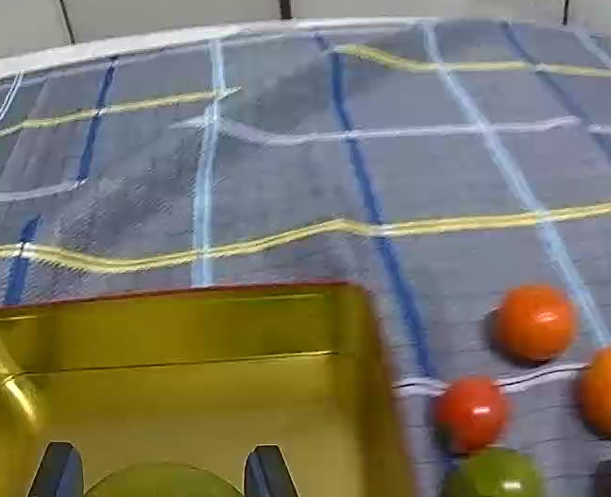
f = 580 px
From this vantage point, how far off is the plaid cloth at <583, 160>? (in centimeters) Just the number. 38.7
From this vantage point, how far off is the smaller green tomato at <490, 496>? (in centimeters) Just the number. 18.1
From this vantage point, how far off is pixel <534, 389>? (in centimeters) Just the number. 24.6
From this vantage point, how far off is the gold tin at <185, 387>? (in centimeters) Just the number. 24.9
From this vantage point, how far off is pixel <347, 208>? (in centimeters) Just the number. 34.4
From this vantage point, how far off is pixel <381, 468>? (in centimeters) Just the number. 21.0
